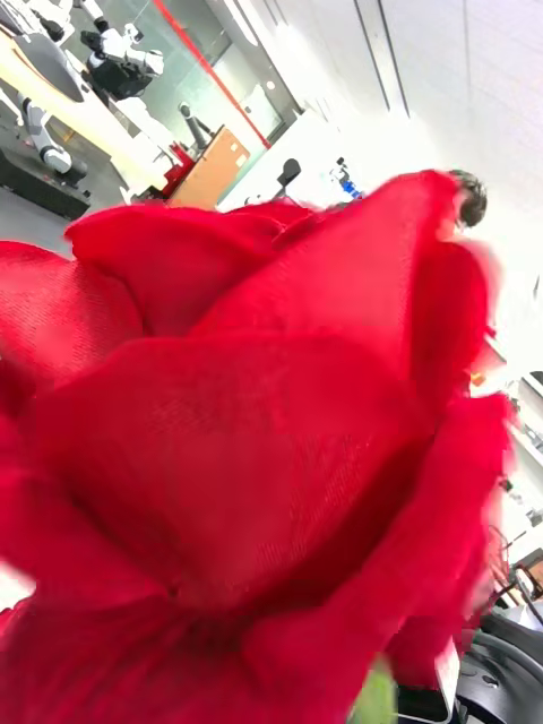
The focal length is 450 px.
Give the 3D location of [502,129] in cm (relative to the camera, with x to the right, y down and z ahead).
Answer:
(169.6, -169.4, 318.7)

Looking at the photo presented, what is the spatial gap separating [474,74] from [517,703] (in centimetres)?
376.6

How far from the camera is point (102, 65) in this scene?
116.00 inches

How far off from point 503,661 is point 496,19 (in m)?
3.389

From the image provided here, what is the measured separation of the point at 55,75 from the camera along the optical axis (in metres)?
0.622

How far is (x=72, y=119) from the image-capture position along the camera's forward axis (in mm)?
592

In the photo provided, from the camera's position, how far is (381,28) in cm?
353.2

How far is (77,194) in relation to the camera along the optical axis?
132.32 inches

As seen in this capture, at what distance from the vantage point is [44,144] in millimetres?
3026

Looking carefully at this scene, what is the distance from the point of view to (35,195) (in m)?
3.126

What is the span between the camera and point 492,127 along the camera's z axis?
3272mm

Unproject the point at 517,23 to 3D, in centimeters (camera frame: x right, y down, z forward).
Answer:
(138.1, -189.0, 244.4)

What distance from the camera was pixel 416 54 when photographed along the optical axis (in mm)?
3378

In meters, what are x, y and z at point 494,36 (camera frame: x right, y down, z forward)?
(1.356, -1.961, 2.637)
